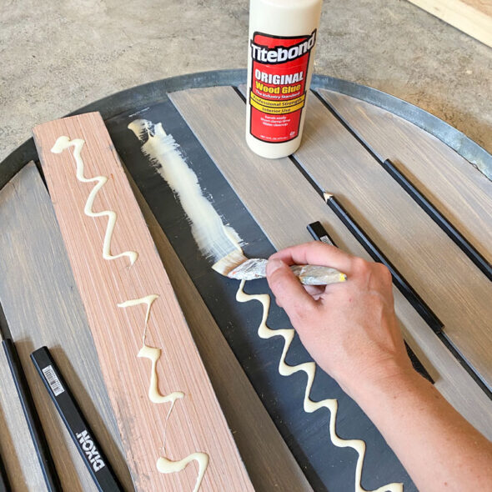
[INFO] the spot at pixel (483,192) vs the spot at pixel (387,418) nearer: The spot at pixel (387,418)
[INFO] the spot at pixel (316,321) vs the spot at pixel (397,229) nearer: The spot at pixel (316,321)
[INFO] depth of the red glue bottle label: 645mm
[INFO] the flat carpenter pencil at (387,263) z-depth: 654mm
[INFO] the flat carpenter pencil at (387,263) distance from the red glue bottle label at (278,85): 194mm
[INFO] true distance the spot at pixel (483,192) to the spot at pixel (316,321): 254mm
